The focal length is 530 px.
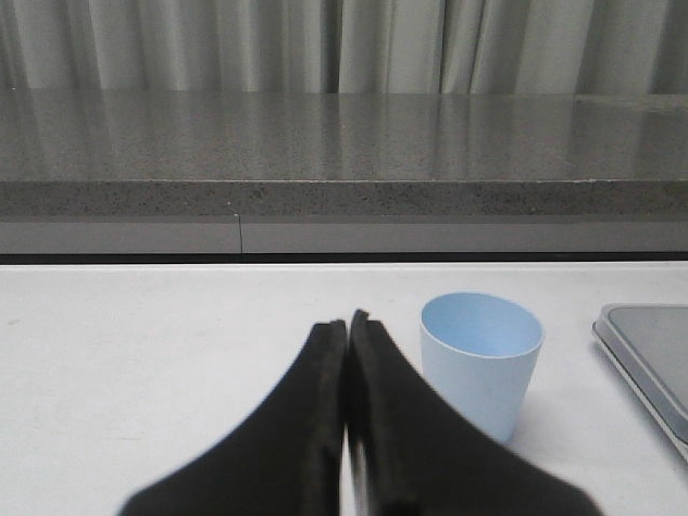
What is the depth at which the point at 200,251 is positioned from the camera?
1.842 feet

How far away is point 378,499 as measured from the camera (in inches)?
2.47

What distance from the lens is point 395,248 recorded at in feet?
1.886

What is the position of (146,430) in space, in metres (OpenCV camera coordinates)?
(-0.126, 0.110, 0.351)

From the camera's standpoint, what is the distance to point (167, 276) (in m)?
0.540

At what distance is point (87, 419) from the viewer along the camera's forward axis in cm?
35.9

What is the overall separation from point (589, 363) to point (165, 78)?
88.4 centimetres

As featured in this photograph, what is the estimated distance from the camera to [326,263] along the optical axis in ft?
1.881

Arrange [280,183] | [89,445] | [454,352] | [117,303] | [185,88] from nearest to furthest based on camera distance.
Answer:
[454,352] < [89,445] < [117,303] < [280,183] < [185,88]

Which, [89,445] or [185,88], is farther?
[185,88]

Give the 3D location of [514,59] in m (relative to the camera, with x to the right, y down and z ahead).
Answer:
(0.367, -0.427, 1.141)

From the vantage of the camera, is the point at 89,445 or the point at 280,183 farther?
the point at 280,183

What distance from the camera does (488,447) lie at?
68mm

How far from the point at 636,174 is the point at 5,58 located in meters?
1.049

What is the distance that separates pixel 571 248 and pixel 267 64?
2.230ft

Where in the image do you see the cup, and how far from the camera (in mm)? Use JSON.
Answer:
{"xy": [482, 363], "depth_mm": 313}

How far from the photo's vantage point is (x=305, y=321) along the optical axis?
18.58 inches

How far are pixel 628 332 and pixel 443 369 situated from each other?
0.571ft
